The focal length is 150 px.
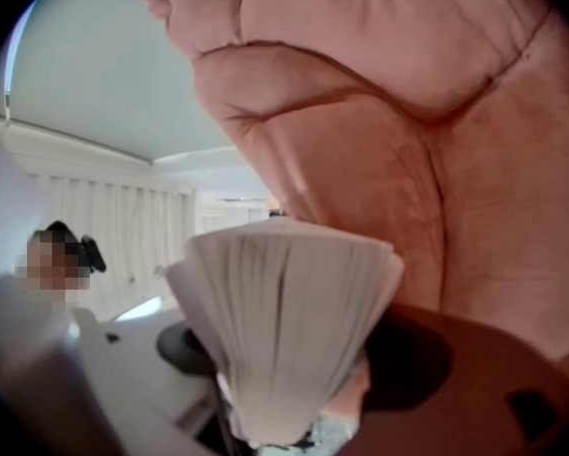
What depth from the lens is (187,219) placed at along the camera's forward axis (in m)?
2.625

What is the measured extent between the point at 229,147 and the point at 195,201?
169.9 cm

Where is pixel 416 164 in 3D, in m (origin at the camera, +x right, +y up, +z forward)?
(0.099, 0.048, 0.084)

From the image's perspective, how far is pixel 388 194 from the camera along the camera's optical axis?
9.0 centimetres

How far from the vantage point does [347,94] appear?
0.116m

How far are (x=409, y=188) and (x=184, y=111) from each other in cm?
128.0

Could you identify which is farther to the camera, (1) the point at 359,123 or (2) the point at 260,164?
(2) the point at 260,164

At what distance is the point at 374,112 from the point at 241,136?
6.51 inches

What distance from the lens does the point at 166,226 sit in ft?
7.287

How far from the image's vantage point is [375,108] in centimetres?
9.8

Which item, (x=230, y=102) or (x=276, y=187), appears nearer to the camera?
(x=276, y=187)

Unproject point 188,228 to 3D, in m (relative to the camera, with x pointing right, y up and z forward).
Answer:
(-1.834, -0.001, 2.633)

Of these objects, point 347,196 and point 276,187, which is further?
point 276,187

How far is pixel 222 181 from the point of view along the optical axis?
1972 millimetres

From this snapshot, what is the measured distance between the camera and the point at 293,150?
12.5 cm

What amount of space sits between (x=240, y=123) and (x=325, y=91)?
121 mm

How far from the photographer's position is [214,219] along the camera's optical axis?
26.270ft
